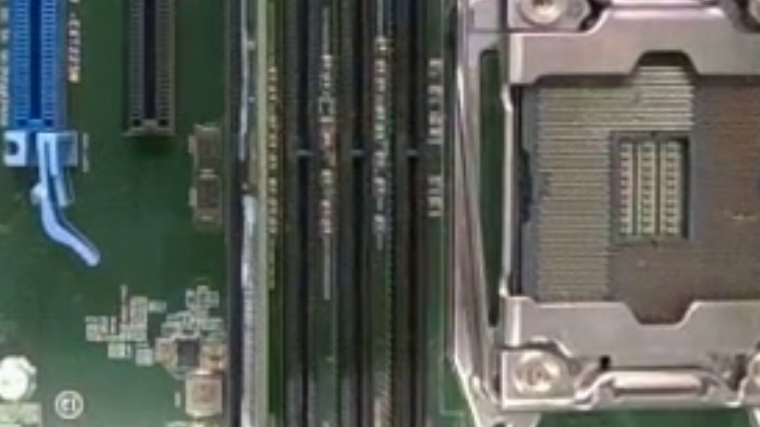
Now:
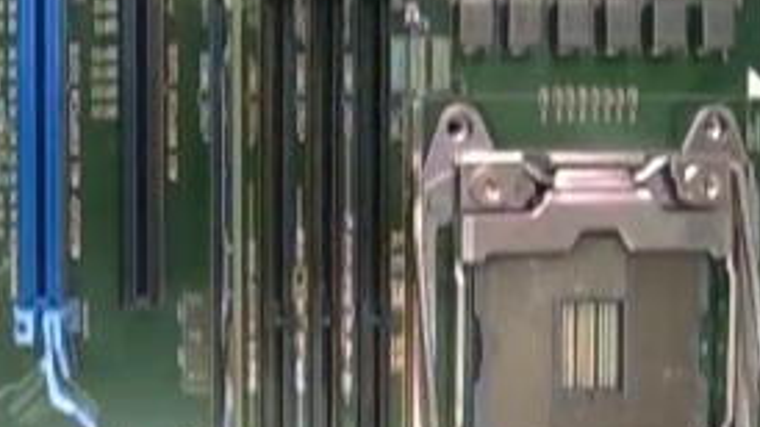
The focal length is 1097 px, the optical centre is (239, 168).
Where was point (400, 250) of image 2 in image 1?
[439, 80]
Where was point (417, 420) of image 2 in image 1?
[458, 268]
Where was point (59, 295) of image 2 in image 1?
[56, 118]
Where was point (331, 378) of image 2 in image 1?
[361, 219]
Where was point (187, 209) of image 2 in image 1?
[199, 29]
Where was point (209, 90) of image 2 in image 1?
out of view
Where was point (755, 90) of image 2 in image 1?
out of view
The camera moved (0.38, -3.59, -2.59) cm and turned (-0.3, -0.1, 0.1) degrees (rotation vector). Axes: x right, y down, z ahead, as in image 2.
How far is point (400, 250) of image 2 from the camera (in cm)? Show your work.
Same point in image 1: (439, 80)
Lens distortion: small
Corrected for the turn = (439, 80) rotated by (0.3, 0.1, -0.1) degrees = (441, 74)
Parallax in y = 74 − 250 = -176 px
Pixels from centre = 74 − 168 = -94 px
Depth = (focal length × move down − pixels from centre × move ahead) / parallax = (1097 × (-3.59) − (-94) × (-2.59)) / (-176) = (-3938.23 − 243.46) / (-176) = -4181.69 / (-176) = 23.8 cm
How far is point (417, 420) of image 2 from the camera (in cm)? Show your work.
Same point in image 1: (458, 268)
Lens distortion: small
Corrected for the turn = (458, 268) rotated by (0.3, 0.1, -0.1) degrees = (460, 262)
Parallax in y = 262 − 420 = -158 px
Pixels from centre = 262 − 168 = 94 px
Depth = (focal length × move down − pixels from centre × move ahead) / parallax = (1097 × (-3.59) − 94 × (-2.59)) / (-158) = (-3938.23 − (-243.46)) / (-158) = -3694.77 / (-158) = 23.4 cm
